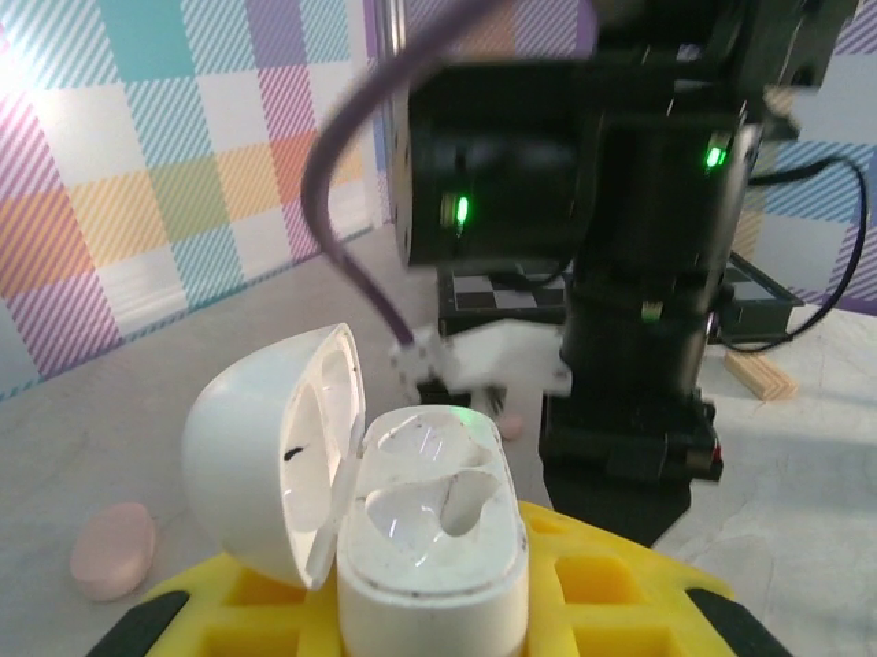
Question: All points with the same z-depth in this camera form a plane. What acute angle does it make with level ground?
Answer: Roughly 61 deg.

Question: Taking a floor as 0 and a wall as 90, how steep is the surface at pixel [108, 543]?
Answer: Roughly 3 deg.

